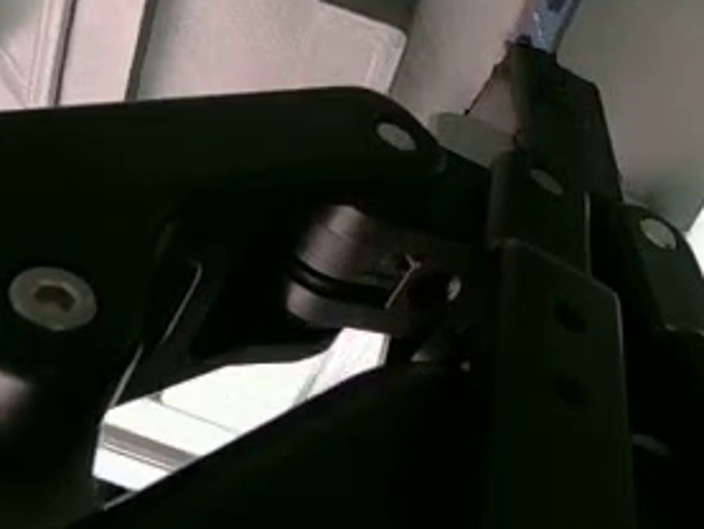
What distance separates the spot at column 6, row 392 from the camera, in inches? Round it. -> 3 inches
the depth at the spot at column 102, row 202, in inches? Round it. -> 4 inches
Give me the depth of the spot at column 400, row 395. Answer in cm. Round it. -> 9 centimeters
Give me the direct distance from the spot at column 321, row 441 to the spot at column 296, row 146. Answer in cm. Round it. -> 4 centimeters
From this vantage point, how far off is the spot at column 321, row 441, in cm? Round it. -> 8 centimeters
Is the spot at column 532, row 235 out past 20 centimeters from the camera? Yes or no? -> no
